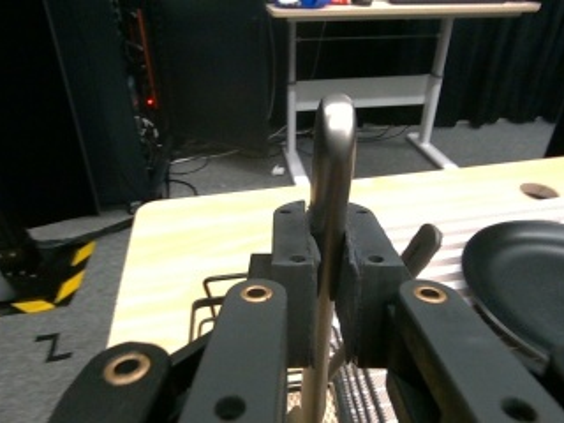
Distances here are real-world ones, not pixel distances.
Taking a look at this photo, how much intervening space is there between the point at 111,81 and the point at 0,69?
0.994 feet

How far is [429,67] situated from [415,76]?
0.460ft

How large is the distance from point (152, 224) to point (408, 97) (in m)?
1.727

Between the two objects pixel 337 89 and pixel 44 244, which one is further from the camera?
pixel 337 89

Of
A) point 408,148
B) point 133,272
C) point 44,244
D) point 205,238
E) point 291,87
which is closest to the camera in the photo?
point 133,272

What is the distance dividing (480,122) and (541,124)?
39.3cm

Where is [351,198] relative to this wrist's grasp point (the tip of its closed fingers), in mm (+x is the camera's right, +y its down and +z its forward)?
(85, -26, 407)

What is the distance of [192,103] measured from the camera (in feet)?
5.913

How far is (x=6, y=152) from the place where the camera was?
1.148 meters

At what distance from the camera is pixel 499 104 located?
2236 millimetres

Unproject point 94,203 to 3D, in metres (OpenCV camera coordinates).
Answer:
(-0.638, -0.027, 1.300)

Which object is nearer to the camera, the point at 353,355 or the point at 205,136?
the point at 353,355

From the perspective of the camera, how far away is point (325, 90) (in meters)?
1.817

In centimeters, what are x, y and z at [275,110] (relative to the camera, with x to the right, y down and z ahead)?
(-3.1, -51.3, 193.9)

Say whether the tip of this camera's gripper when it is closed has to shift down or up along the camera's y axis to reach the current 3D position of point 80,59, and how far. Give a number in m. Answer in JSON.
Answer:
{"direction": "up", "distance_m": 0.478}

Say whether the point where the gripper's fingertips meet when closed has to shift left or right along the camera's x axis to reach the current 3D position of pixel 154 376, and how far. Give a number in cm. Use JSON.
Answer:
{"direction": "left", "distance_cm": 2.8}

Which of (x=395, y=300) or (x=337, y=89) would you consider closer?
(x=395, y=300)

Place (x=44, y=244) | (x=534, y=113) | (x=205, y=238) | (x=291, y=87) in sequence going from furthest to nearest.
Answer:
(x=534, y=113), (x=291, y=87), (x=44, y=244), (x=205, y=238)

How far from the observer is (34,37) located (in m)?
1.004

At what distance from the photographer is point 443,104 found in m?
2.209

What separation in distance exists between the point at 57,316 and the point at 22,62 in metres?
0.718

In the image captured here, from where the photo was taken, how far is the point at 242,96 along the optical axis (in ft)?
5.379

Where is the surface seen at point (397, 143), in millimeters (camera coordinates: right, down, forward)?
(625, -368, 2071)

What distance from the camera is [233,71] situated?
160.0 cm

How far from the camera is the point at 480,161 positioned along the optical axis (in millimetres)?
1912

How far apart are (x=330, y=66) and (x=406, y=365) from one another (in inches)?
79.00

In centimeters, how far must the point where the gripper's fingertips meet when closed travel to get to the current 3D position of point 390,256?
3.4
